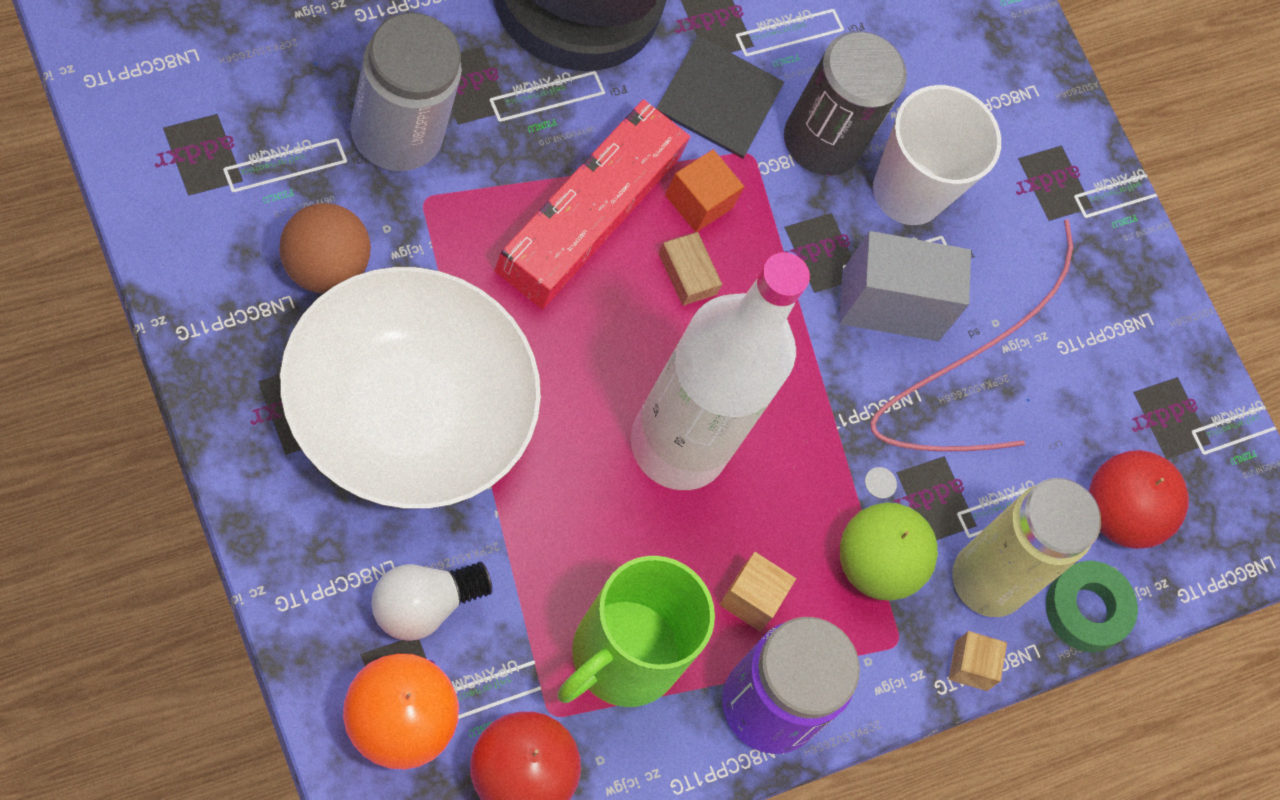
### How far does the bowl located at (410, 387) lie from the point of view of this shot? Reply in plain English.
Measured from the camera, the bowl located at (410, 387) is 1.69 meters away.

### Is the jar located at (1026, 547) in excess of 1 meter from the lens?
Yep.

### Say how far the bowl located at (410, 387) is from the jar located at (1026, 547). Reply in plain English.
Measured in 3D, the distance from the bowl located at (410, 387) to the jar located at (1026, 547) is 0.46 meters.

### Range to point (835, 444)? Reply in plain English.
In camera coordinates, point (835, 444) has a depth of 1.75 meters.

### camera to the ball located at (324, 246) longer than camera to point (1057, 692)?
Nope.

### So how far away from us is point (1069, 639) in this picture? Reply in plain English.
Looking through the camera, point (1069, 639) is about 1.72 meters away.

